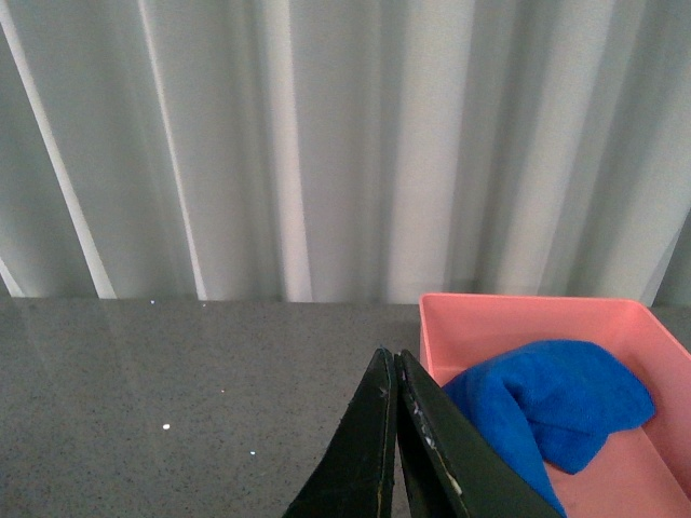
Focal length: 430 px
<question>Depth to the spot at (x=624, y=66), please. (in cm) Round it. Answer in a sentence.</question>
<answer>It's about 50 cm away.</answer>
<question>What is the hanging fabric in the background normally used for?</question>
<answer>Curtains are normally used to block light or to provide privacy.</answer>
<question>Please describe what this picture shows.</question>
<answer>The picture shows a dark speckled surface in front of pale grey curtains, with a blue cloth in a pink open container at the right and dark gripper fingers at the bottom edge.</answer>
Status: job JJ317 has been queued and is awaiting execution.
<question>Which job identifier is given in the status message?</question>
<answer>The identifier is JJ317.</answer>
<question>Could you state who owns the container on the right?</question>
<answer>The owner of the container cannot be determined from the photo.</answer>
<question>Camera-to-spot at (x=367, y=283) range in cm? Round it. Tell me briefly.</question>
<answer>Looks like 69 cm.</answer>
